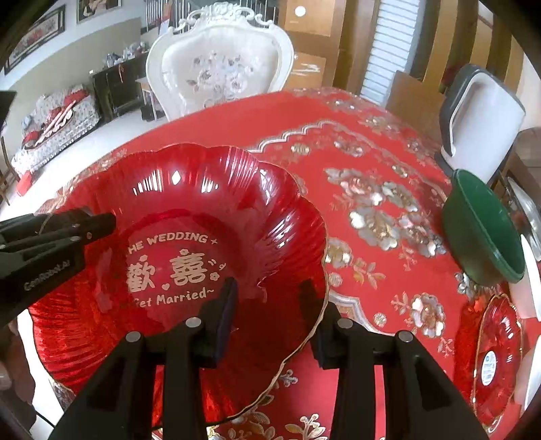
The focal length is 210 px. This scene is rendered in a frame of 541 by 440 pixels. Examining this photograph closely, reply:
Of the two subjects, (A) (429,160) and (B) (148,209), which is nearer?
(B) (148,209)

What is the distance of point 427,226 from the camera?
19.8 cm

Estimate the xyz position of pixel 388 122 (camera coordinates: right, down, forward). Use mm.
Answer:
(281, -251, 383)

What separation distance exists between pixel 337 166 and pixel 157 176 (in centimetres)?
20.4

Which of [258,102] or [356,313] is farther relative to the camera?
[258,102]

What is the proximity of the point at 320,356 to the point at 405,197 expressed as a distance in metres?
0.23

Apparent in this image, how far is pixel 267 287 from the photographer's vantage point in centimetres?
13.0

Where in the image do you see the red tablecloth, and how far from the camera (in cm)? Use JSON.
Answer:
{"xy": [372, 162], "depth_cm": 25.9}

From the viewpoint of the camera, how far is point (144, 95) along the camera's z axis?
1748mm

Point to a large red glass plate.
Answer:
(189, 210)

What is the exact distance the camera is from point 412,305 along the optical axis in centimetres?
14.2

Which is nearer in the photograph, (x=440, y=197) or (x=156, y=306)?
(x=156, y=306)

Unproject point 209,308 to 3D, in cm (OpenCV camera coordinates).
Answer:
(-2.6, 3.5, 8.6)

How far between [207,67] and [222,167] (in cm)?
59.2

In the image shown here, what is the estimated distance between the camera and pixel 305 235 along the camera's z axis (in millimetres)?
126

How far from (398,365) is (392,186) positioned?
23.8 cm

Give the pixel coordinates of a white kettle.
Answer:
(480, 118)

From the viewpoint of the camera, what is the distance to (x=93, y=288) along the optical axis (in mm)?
114

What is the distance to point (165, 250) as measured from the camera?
14.8cm

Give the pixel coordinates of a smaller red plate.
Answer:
(490,359)

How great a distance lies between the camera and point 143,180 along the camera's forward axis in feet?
0.52

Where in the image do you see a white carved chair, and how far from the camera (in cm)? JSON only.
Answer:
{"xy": [220, 71], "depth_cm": 52.0}
